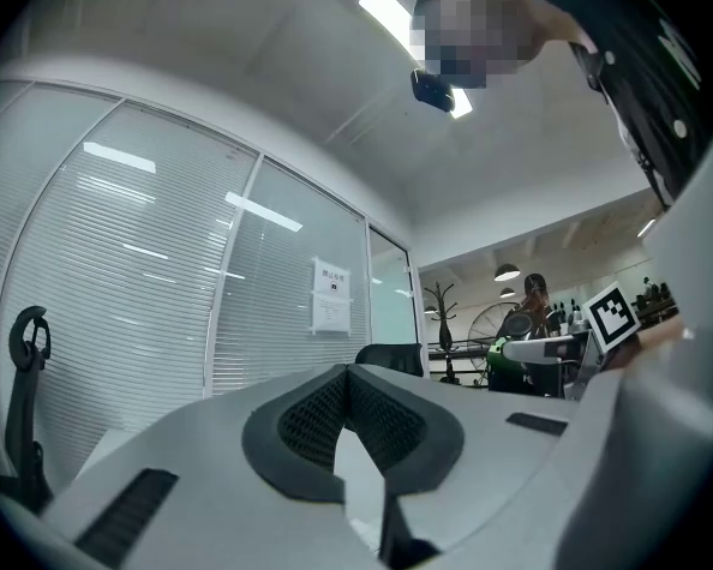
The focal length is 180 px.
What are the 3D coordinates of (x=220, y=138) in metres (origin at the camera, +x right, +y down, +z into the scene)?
(-0.870, -0.939, 0.778)

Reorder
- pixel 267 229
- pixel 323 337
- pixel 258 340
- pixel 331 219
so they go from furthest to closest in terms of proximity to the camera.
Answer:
1. pixel 331 219
2. pixel 323 337
3. pixel 267 229
4. pixel 258 340

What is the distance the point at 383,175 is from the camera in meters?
2.390

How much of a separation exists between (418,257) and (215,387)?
2503 millimetres

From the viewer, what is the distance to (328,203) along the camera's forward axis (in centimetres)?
140.1

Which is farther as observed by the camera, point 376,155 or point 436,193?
point 436,193

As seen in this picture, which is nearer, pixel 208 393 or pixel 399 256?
pixel 208 393

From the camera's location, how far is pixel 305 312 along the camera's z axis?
3.380ft

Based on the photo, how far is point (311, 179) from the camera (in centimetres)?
127.2

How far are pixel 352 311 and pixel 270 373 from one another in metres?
0.698

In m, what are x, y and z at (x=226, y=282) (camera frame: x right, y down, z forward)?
(-0.610, -0.006, 0.737)

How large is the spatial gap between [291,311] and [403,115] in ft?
8.266

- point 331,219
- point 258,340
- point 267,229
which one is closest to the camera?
point 258,340

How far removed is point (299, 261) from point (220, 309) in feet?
1.742

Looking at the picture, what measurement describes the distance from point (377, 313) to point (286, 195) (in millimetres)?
1207

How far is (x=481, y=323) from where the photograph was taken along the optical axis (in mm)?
1590

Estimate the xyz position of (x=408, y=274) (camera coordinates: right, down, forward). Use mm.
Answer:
(680, -137, 2314)

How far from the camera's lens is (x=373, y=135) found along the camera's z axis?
1.909 metres

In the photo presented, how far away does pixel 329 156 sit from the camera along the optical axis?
1.559 m

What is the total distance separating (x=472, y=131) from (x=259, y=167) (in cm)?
271.0

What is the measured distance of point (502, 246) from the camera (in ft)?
6.075

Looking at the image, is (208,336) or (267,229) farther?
(267,229)

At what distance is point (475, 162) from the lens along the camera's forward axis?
2067 mm
